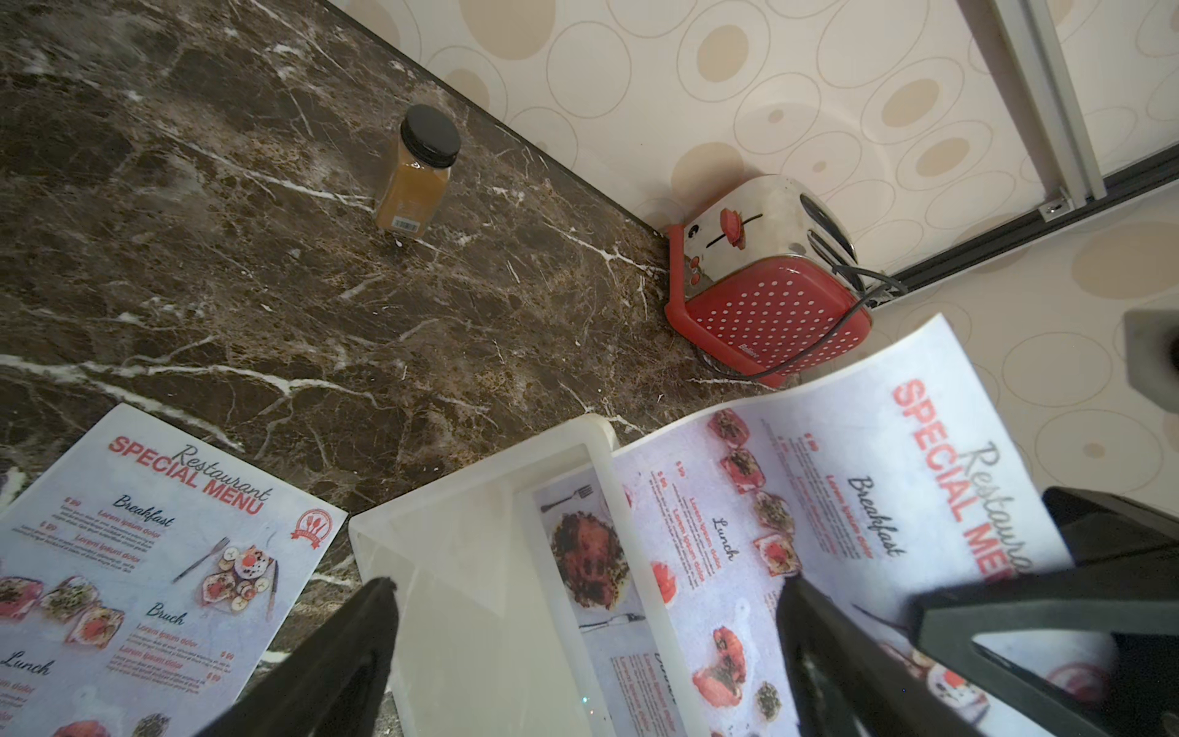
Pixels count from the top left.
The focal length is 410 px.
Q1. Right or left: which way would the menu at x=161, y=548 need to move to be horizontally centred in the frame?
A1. Right.

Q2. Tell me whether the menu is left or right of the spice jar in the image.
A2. Left.

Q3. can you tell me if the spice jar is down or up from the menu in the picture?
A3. Up.

